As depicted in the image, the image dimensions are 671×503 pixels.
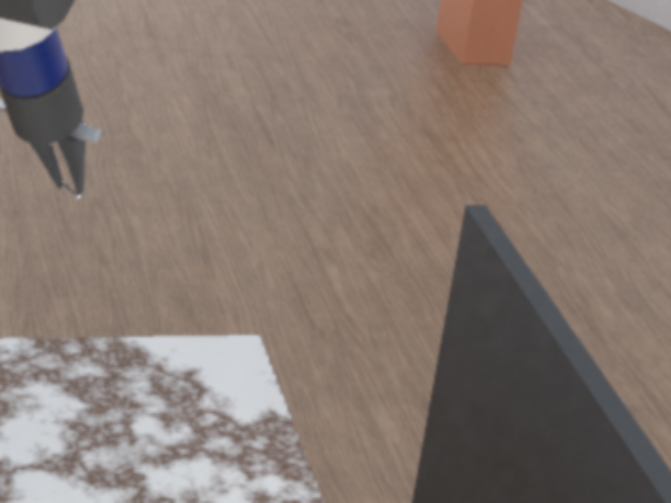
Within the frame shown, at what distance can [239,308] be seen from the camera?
2935mm

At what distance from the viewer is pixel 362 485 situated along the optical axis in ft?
8.279

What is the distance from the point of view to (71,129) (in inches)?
54.69

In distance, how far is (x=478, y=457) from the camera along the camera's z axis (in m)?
1.555

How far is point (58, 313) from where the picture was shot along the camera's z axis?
9.318 ft

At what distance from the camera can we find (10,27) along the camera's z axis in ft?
4.163
